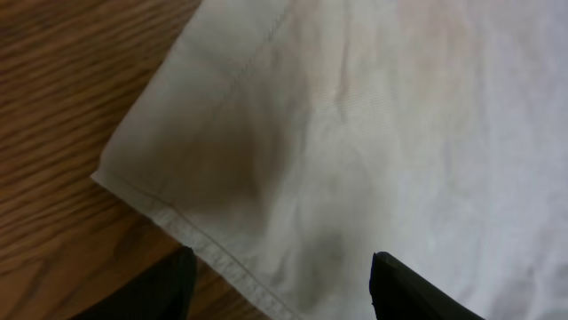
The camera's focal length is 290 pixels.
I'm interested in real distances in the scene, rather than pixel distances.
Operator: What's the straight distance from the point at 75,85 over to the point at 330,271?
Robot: The distance from the point at 75,85 to the point at 330,271 is 139 mm.
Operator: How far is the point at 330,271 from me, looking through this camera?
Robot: The distance between the camera and the point at 330,271 comes out to 141 mm.
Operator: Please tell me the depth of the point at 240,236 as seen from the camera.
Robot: In camera coordinates, the point at 240,236 has a depth of 134 mm.
